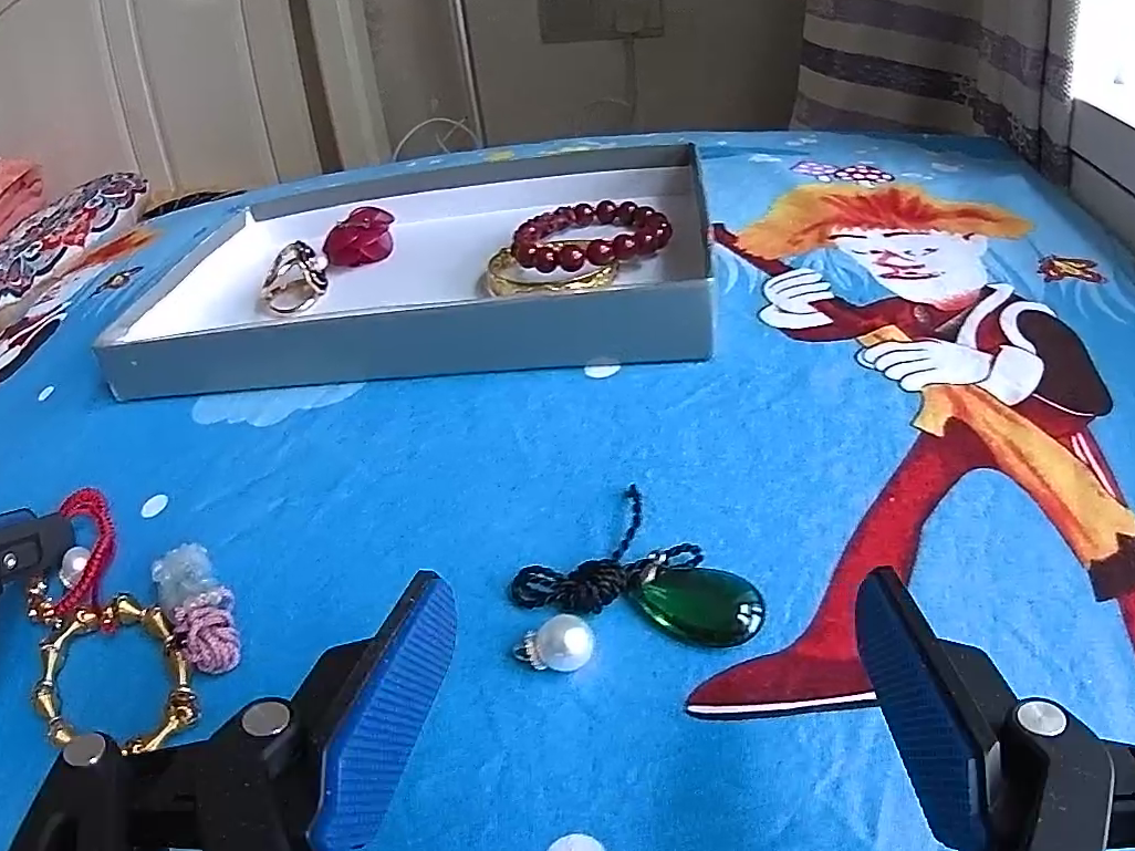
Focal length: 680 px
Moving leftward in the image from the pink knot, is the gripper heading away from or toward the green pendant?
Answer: away from
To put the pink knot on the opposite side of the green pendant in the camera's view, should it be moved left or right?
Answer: right
